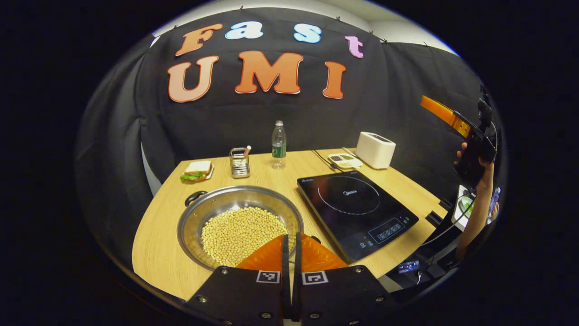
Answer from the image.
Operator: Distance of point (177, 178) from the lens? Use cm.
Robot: 50.8 cm.
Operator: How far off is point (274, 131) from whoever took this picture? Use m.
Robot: 0.593 m.
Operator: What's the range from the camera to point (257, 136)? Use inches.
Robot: 30.8 in.
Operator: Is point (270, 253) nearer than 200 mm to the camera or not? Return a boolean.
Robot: True
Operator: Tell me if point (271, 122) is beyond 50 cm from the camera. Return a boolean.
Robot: True
